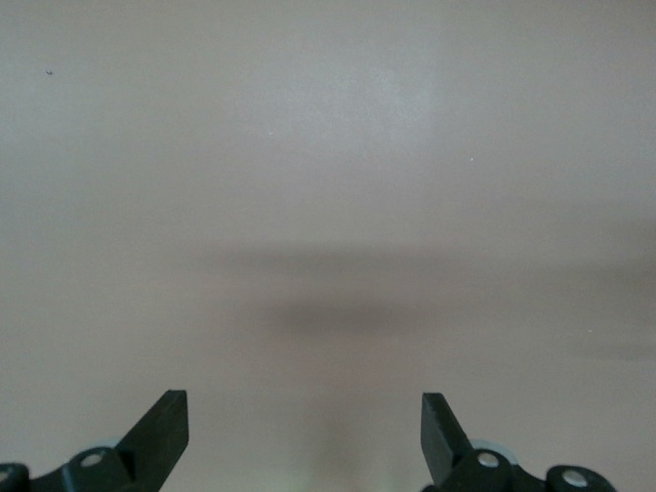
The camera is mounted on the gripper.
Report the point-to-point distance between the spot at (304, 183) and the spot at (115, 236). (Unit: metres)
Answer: Roughly 0.296 metres.
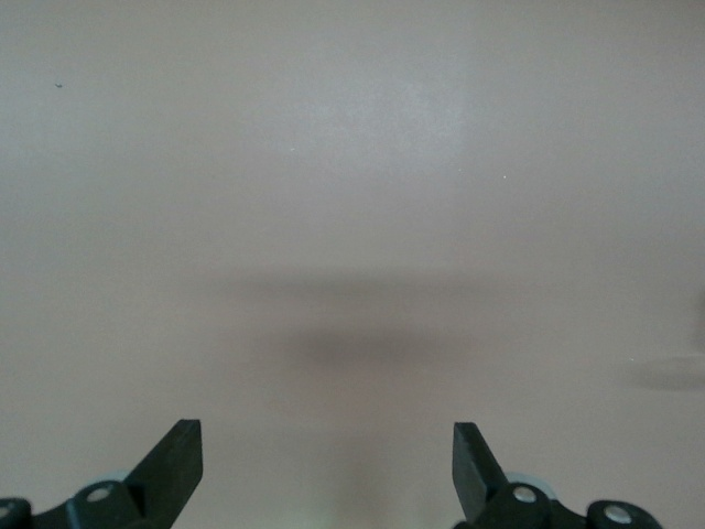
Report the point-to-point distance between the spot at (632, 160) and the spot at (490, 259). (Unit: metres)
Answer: Roughly 0.214 metres.
